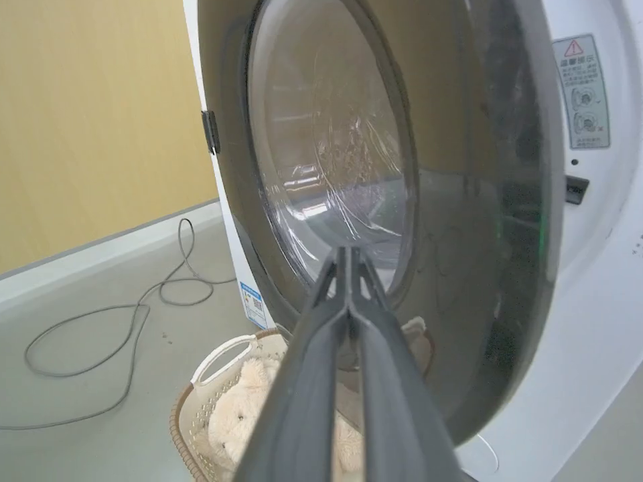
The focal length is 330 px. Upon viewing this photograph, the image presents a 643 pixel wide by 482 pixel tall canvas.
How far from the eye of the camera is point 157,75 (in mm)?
974

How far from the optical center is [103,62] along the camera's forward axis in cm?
87.4

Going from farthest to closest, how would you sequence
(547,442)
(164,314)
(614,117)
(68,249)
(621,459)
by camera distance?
(68,249) > (164,314) > (621,459) > (547,442) > (614,117)

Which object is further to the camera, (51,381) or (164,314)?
(164,314)

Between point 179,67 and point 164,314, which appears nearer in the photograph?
point 164,314

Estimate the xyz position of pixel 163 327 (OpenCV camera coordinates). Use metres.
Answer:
(-0.385, 0.210, 0.817)

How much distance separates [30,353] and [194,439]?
55.9 cm

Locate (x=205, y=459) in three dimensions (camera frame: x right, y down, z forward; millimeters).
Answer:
(-158, 297, 448)

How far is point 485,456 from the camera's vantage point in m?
0.436

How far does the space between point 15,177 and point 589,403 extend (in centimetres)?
120.5

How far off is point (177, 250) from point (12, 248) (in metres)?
0.410

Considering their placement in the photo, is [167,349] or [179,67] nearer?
[167,349]

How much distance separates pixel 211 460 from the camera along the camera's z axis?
0.452 m

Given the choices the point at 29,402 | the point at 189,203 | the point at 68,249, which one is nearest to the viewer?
the point at 29,402

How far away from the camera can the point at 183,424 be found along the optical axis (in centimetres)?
46.5

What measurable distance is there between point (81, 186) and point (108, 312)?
36.9 cm

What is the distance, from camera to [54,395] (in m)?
0.664

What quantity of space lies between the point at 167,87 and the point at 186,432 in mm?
952

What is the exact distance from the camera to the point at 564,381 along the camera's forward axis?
311 millimetres

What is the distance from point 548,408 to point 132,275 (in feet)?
3.457

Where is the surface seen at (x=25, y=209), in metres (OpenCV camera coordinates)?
(-0.771, -0.083, 0.870)

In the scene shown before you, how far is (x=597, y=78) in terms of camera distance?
21.2 centimetres

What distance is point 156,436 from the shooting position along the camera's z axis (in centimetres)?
58.8
